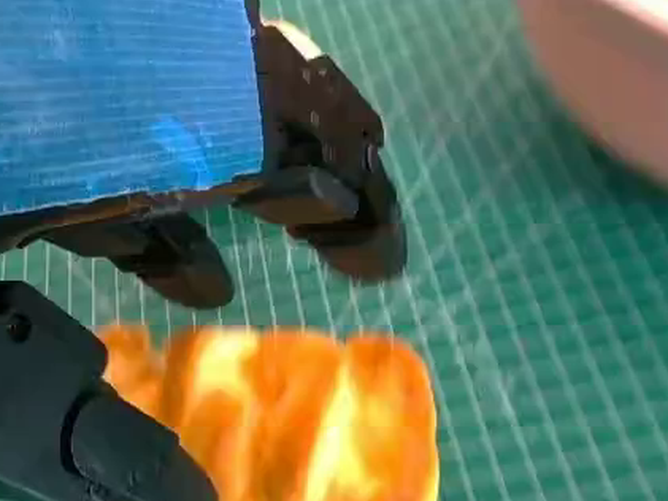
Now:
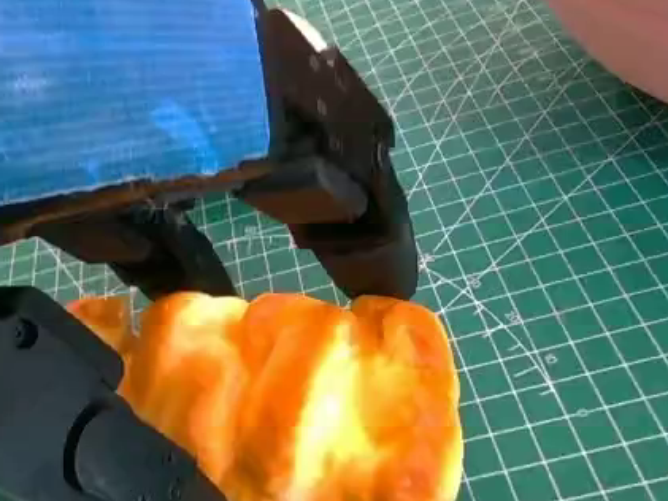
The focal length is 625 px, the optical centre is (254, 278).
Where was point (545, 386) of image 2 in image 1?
[505, 410]
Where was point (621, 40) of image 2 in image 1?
[596, 111]
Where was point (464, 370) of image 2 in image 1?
[437, 392]
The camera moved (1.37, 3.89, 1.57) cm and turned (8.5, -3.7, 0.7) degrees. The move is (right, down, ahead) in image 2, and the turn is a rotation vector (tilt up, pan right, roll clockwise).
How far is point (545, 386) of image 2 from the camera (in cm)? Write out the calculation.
In image 1: (505, 410)
Lens distortion: small
Without the rotation = (505, 410) rotated by (-8.5, 3.7, -0.7) degrees = (568, 513)
Shift in y = 513 - 386 = 127 px
Pixels from centre = 513 - 278 = 235 px
Depth = (focal length · move down - pixels from centre · move ahead) / shift = (625 · 3.89 - 235 · 1.57) / 127 = (2431.25 - 368.95) / 127 = 2062.3 / 127 = 16.2 cm
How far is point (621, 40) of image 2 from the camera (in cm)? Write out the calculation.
In image 1: (596, 111)
Lens distortion: small
Without the rotation = (596, 111) rotated by (-8.5, 3.7, -0.7) degrees = (638, 198)
Shift in y = 198 - 40 = 158 px
Pixels from centre = 198 - 278 = -80 px
Depth = (focal length · move down - pixels from centre · move ahead) / shift = (625 · 3.89 - (-80) · 1.57) / 158 = (2431.25 - (-125.6)) / 158 = 2556.85 / 158 = 16.2 cm
